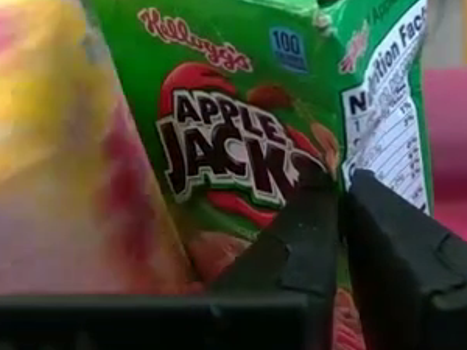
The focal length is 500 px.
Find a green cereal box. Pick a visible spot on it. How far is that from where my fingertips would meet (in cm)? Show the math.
Where the fingertips would meet: at (336, 188), depth ≈ 10.9 cm
Green cereal box: at (271, 78), depth ≈ 9.6 cm
Forward = object depth − fingertip depth = 9.6 − 10.9 = -1.3 cm
Right of the fingertips ≈ -1.4 cm
Down from the fingertips ≈ -2.3 cm
Distance = √(forward² + right² + down²) = √((-1.3)² + (-1.4)² + (-2.3)²) = 3.0 cm
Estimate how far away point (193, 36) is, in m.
0.10
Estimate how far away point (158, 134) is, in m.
0.12
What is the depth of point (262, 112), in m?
0.10
